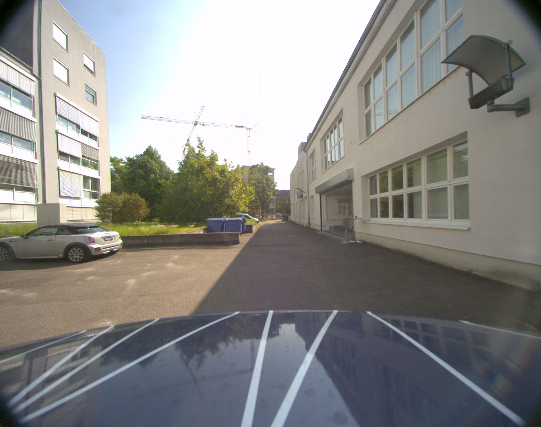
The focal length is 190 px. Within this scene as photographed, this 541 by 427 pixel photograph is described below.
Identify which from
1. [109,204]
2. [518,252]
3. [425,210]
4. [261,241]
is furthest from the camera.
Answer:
[109,204]

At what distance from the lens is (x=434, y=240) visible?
4993 mm

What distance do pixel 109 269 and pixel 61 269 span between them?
1724 mm

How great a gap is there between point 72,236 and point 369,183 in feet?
39.5

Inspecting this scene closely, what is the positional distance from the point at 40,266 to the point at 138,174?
26.4 meters

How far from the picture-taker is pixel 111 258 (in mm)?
7995

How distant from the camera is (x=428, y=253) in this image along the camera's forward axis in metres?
5.26

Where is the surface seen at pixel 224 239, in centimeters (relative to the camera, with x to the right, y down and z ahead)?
(-224, 115, 910)

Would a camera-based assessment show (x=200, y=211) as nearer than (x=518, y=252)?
No

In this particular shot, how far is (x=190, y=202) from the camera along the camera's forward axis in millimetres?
17246

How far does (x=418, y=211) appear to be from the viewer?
20.7 feet

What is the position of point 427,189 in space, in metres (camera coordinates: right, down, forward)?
(4.57, -0.78, 5.56)

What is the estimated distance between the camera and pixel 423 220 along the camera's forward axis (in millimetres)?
5729

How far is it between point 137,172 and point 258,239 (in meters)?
26.2

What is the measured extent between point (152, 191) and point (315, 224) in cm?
2627

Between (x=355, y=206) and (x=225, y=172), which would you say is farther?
(x=225, y=172)

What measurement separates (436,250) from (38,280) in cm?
1084

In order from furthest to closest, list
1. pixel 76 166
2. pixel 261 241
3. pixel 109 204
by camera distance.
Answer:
pixel 76 166, pixel 109 204, pixel 261 241

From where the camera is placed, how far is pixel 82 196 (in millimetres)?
17935

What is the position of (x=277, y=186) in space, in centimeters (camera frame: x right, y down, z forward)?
(147, -766, 4978)

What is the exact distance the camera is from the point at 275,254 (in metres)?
7.65

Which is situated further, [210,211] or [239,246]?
[210,211]

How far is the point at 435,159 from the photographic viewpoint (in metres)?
5.57
